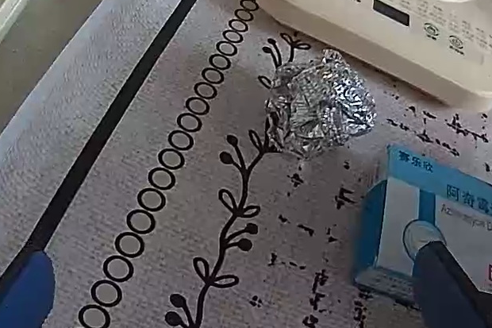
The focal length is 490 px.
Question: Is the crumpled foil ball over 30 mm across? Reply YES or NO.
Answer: YES.

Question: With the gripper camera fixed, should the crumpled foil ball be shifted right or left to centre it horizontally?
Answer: Left.

